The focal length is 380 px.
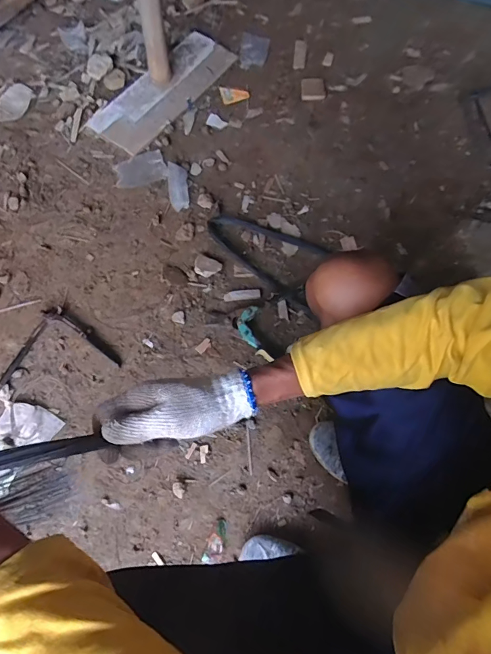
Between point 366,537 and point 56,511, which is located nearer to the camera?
point 366,537

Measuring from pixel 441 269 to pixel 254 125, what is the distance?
0.689m

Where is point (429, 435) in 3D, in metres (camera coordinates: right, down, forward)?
(0.244, 0.144, 0.502)

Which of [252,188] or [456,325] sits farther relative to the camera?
[252,188]

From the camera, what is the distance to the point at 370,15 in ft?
4.368

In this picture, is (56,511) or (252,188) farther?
(252,188)

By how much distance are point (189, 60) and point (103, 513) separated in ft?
4.439

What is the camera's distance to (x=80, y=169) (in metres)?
1.100

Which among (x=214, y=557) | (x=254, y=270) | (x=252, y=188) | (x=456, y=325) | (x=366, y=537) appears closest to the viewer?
(x=456, y=325)

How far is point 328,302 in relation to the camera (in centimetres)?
46.7

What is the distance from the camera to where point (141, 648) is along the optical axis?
11.26 inches

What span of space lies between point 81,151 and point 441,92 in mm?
1085

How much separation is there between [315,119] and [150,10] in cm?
52.8

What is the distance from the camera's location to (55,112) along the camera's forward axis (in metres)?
1.176

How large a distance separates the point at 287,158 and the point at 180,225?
1.207 ft

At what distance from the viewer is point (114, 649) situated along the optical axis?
0.892 feet

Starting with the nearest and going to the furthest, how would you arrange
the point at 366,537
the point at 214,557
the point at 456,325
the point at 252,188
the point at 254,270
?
the point at 456,325 → the point at 366,537 → the point at 214,557 → the point at 254,270 → the point at 252,188

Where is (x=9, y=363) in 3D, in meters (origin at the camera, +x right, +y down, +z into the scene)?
(-0.543, 0.085, 0.880)

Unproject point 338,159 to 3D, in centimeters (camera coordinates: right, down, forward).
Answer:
(26.3, -47.2, 109.4)

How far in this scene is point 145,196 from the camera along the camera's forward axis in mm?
1075

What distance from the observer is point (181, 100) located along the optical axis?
1.206m

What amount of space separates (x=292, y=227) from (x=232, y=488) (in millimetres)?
662

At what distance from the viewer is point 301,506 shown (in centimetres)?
77.5
